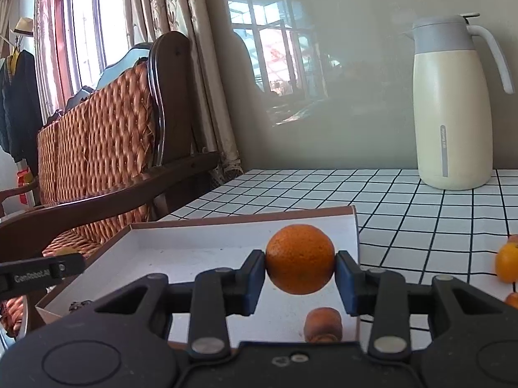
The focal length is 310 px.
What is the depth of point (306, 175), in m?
0.67
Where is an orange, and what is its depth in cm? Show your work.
Pixel: (300, 259)
Opposite edges: (300, 224), (300, 295)
Apparent size = 295 - 224 = 71 px
Real size ≈ 3.2 cm
Depth = focal length * real size / apparent size = 310 * 3.2 / 71 = 14.0 cm
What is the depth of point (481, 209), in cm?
38.0
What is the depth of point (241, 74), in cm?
76.2
